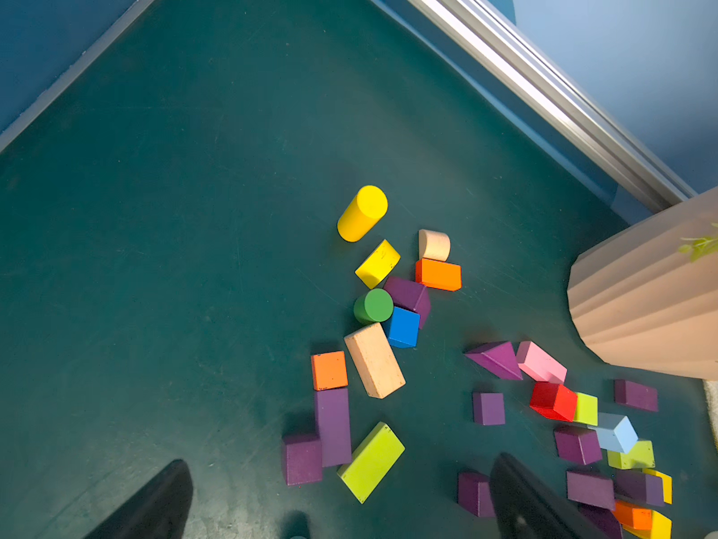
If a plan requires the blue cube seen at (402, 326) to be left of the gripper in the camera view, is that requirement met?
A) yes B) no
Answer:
B) no
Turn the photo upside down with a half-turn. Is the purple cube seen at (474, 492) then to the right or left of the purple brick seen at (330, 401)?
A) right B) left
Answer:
B) left
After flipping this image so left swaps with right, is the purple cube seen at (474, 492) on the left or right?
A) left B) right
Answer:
A) left
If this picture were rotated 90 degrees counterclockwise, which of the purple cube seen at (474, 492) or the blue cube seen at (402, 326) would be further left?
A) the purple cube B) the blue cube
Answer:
B) the blue cube
